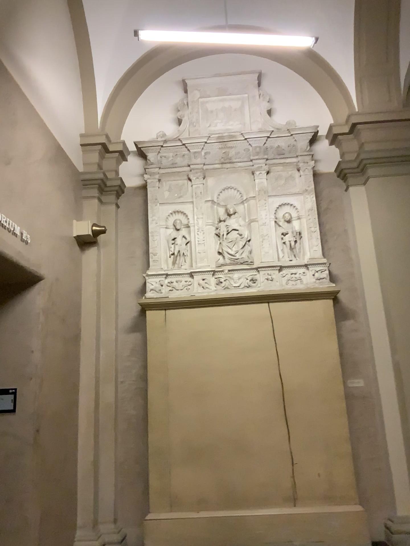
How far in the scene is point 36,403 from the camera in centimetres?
400

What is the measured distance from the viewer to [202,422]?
4902 millimetres

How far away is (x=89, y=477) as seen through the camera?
4.75 meters

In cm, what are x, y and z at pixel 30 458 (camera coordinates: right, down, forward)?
(-146, 160, 381)

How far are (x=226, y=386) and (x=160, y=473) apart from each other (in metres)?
1.14

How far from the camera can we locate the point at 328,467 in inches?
185

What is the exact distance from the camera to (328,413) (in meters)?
4.84

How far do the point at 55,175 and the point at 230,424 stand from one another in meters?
3.18

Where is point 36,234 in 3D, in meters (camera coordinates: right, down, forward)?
(-1.51, -0.29, 4.09)

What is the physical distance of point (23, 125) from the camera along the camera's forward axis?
3861mm

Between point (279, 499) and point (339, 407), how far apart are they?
1120mm

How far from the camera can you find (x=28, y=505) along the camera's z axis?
368 centimetres

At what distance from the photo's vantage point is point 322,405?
4863mm

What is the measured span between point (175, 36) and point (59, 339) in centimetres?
292

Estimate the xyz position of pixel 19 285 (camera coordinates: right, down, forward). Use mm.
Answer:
(-1656, 167, 4082)

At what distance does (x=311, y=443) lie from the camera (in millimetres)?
4770

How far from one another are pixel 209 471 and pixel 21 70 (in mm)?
4237
